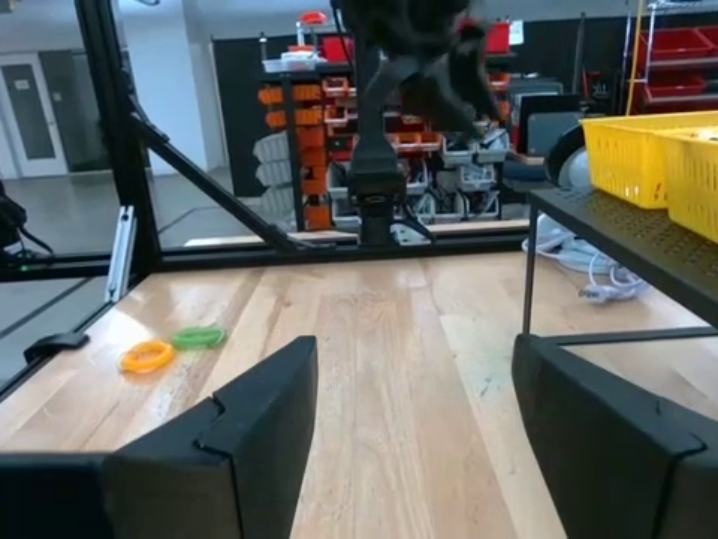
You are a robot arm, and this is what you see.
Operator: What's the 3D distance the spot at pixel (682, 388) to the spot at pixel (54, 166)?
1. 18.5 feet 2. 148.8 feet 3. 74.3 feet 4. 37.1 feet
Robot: 1. 18.5 feet
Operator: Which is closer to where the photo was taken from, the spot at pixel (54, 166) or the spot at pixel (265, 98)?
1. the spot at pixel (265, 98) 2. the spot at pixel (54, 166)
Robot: 1. the spot at pixel (265, 98)
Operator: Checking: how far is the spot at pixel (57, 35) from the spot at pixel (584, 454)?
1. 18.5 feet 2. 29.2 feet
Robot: 1. 18.5 feet
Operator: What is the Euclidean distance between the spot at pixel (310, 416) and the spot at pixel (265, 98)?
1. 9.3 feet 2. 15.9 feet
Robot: 1. 9.3 feet
